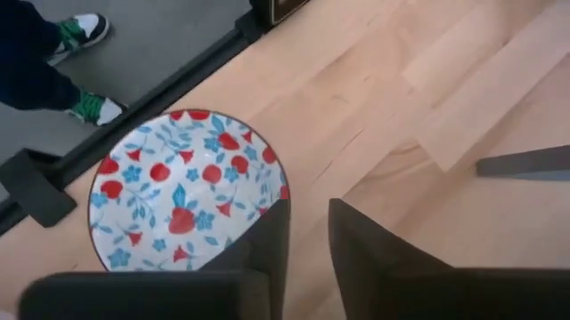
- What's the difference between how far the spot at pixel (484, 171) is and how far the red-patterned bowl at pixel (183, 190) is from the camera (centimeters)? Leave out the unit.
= 3.3
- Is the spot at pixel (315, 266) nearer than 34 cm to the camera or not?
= Yes.
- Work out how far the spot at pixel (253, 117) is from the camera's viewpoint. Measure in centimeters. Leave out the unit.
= 24.1
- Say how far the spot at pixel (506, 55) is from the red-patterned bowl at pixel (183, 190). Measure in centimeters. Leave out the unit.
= 31.6
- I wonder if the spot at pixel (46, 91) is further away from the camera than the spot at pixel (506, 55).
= Yes.
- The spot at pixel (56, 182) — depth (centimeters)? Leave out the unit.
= 22.0
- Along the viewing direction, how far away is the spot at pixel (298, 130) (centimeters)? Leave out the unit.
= 24.3
